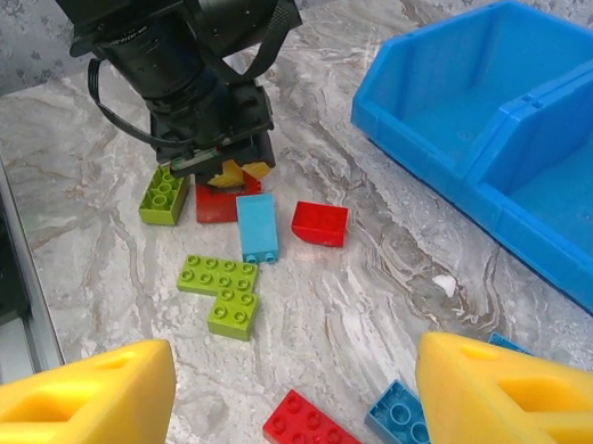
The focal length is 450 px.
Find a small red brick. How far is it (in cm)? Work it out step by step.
Location: (319, 223)
Edge pixels: (293, 220), (346, 228)
Apparent span = sqrt((346 - 293)**2 + (228 - 220)**2) = 54 px
Real span ~ 4.8 cm
Distance = focal length * real span / apparent span = 450 * 4.8 / 54 = 40.0 cm
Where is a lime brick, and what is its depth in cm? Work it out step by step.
Location: (164, 196)
Edge pixels: (146, 192), (183, 204)
Apparent span = sqrt((183 - 146)**2 + (204 - 192)**2) = 39 px
Real span ~ 3.9 cm
Distance = focal length * real span / apparent span = 450 * 3.9 / 39 = 45.0 cm
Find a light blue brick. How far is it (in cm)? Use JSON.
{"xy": [403, 420], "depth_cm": 28.8}
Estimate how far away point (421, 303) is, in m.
0.367
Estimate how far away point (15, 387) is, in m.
0.070
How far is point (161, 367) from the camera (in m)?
0.086
